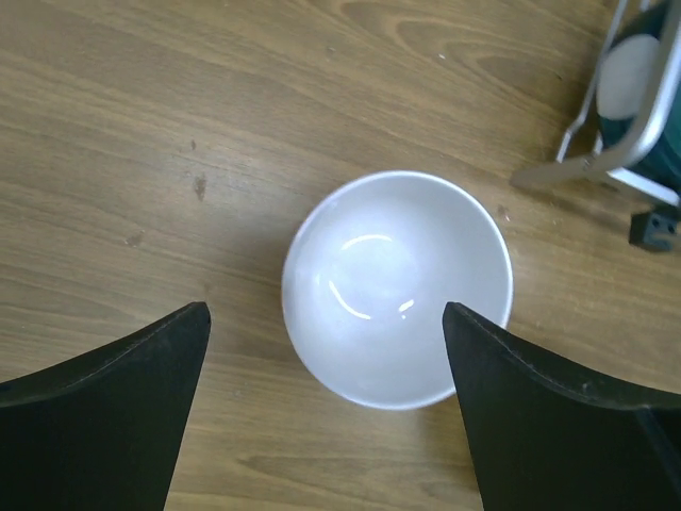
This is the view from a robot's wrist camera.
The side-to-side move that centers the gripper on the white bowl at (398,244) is 4 centimeters to the right.
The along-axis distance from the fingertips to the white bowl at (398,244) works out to 8 centimeters.
